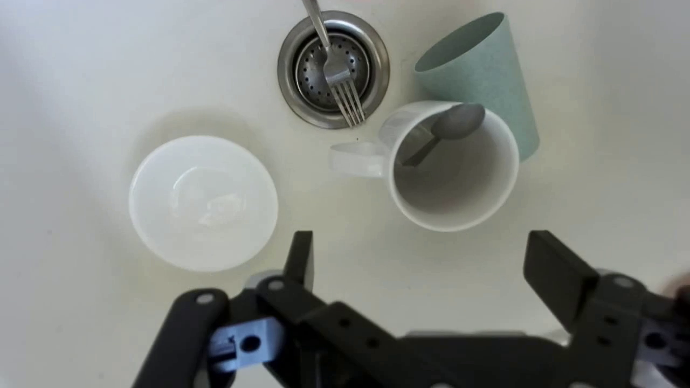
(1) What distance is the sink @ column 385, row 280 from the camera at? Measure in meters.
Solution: ~0.475 meters.
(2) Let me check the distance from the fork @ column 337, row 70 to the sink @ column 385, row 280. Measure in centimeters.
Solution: ~24.7 centimeters.
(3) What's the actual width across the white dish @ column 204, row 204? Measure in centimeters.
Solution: ~14.5 centimeters.
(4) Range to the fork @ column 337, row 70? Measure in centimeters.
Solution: ~41.7 centimeters.
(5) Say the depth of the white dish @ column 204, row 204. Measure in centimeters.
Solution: ~41.4 centimeters.
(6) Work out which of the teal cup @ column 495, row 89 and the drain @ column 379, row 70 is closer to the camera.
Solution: The teal cup.
